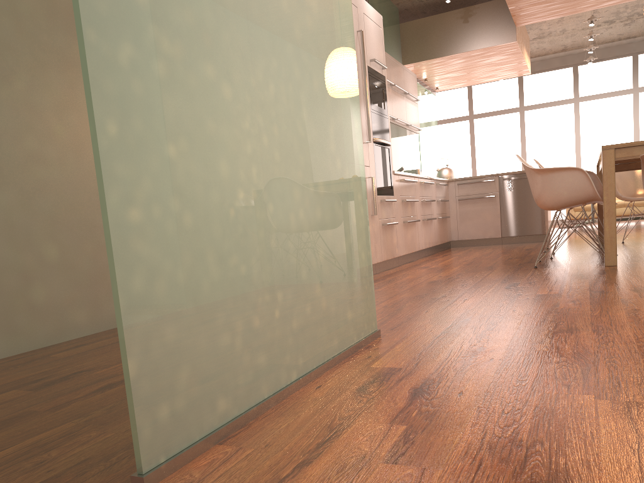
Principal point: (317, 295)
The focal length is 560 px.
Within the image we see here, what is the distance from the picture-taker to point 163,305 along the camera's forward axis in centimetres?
109

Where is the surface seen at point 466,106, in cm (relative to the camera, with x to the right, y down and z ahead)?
(318, -404, 1188)

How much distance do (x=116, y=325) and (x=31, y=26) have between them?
1513 millimetres

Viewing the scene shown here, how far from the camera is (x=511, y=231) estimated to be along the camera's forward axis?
7.02 metres

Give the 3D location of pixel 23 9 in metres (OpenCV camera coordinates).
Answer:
(-1.37, -1.33, 2.59)

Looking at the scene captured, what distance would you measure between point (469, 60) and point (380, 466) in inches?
323

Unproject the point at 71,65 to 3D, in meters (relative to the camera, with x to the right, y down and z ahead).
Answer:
(-1.25, -1.17, 2.82)

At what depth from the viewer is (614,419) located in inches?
45.6

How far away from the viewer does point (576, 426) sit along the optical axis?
3.74 feet

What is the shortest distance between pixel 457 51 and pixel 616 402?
7.44 meters

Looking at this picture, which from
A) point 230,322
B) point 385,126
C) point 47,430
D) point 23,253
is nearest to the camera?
point 230,322

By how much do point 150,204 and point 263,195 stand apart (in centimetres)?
43

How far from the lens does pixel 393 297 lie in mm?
3230

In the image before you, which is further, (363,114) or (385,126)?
(385,126)

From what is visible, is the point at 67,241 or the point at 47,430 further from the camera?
the point at 67,241

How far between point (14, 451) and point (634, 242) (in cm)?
587

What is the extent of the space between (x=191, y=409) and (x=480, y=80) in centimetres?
956

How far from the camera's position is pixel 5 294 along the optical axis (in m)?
2.47

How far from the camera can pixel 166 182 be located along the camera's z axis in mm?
1110

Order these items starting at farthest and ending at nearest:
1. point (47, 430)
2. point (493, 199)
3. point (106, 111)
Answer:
1. point (493, 199)
2. point (47, 430)
3. point (106, 111)

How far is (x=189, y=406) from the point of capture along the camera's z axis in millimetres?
1157

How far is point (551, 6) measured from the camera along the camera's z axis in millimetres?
6647

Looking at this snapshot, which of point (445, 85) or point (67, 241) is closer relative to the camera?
point (67, 241)
